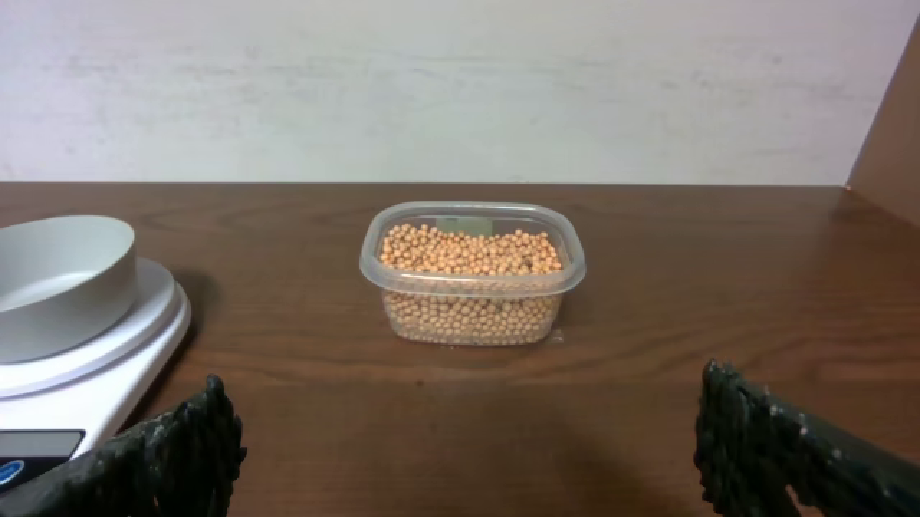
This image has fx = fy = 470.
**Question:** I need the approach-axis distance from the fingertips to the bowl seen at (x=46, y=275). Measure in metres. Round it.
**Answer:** Roughly 0.23 m.

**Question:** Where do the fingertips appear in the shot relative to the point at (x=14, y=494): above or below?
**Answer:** In the shot, the fingertips are above the point at (x=14, y=494).

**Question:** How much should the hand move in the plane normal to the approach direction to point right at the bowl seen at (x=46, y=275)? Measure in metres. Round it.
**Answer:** In the end effector's frame, pointing the fingers straight at the bowl seen at (x=46, y=275) calls for a shift of 0.31 m left and 0.08 m down.

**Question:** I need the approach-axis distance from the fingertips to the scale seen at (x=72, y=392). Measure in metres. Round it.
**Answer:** Roughly 0.15 m.

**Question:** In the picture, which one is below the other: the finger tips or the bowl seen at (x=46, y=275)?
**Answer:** In the picture, the finger tips are below the bowl seen at (x=46, y=275).

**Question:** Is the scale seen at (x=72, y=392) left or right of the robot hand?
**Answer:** Left for the scale seen at (x=72, y=392).

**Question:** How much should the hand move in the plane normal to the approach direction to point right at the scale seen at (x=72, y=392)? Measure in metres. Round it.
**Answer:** The gripper should go 0.24 m left and 0.12 m down.

